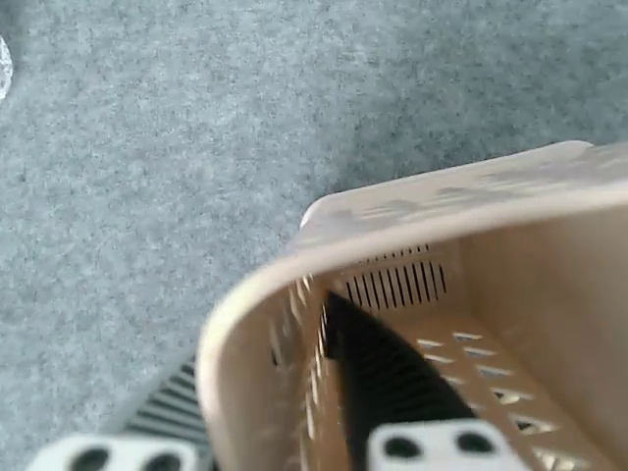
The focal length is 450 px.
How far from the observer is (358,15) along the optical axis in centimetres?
19.7

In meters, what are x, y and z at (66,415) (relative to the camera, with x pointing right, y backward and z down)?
(-0.128, -0.240, 0.099)

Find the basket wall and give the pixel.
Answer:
(412, 211)

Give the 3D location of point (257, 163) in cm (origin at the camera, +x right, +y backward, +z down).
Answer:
(-2.3, -21.1, -3.2)

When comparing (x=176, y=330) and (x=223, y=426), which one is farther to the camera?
(x=176, y=330)

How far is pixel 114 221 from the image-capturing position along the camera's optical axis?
223mm

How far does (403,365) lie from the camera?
0.312 ft

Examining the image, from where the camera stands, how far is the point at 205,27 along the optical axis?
210 millimetres

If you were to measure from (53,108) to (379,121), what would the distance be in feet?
0.54

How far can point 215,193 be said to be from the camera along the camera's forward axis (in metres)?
0.21

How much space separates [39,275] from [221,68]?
0.14 m

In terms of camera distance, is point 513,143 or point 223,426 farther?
point 513,143

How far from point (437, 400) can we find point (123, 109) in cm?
20.1

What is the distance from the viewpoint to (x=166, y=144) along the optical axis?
0.22 meters

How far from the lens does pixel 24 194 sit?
0.768ft

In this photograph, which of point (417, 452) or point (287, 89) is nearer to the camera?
point (417, 452)

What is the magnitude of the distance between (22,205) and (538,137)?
0.836ft

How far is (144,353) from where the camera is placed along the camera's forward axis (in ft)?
0.75
